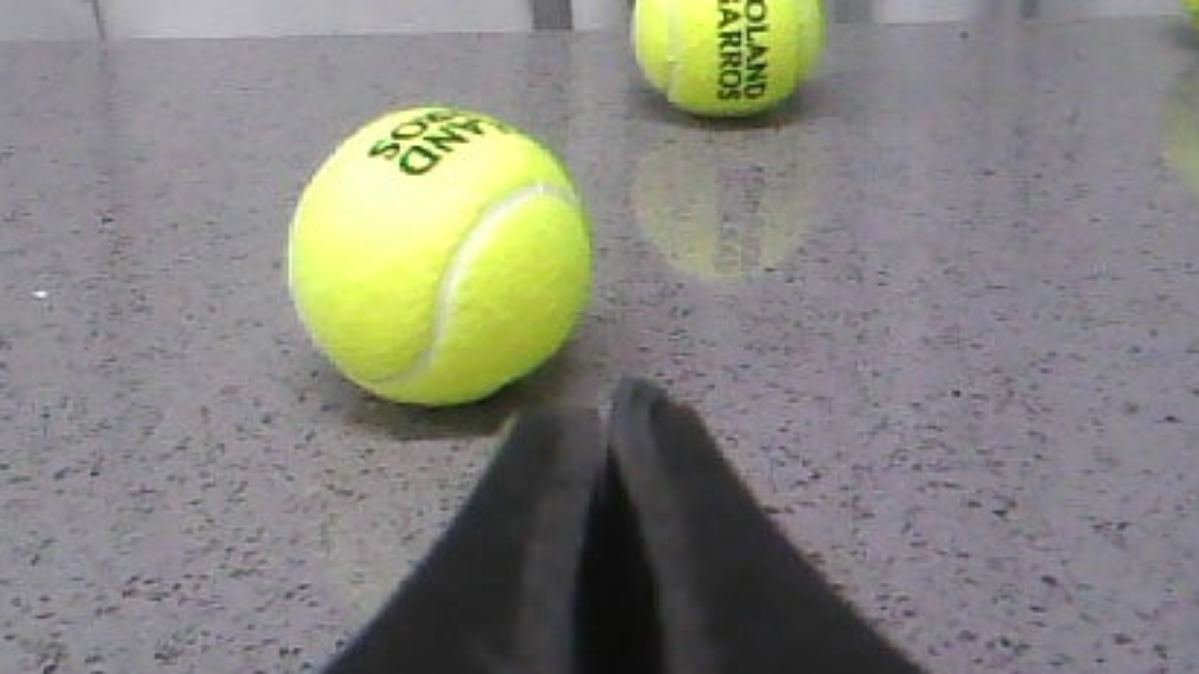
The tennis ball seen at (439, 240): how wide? Approximately 2.6 inches
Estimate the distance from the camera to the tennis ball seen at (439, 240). Approximately 11.9 inches
